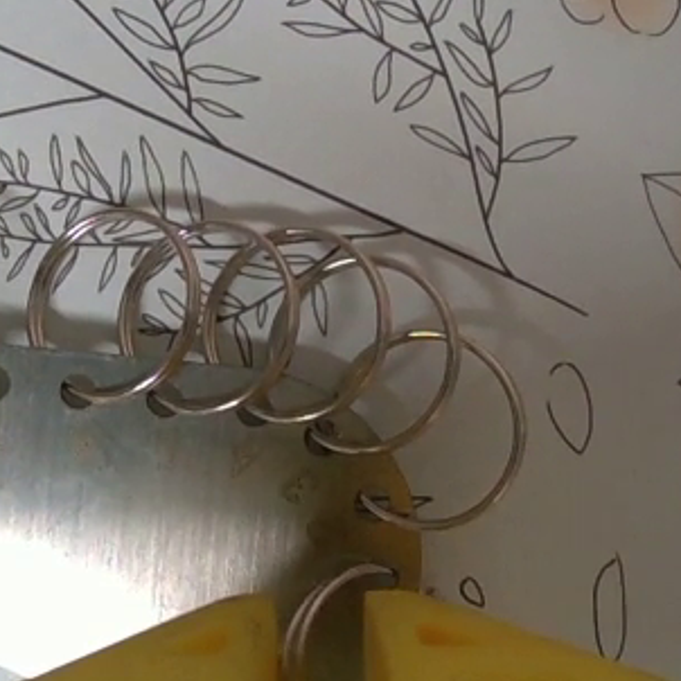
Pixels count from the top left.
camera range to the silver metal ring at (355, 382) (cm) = 11
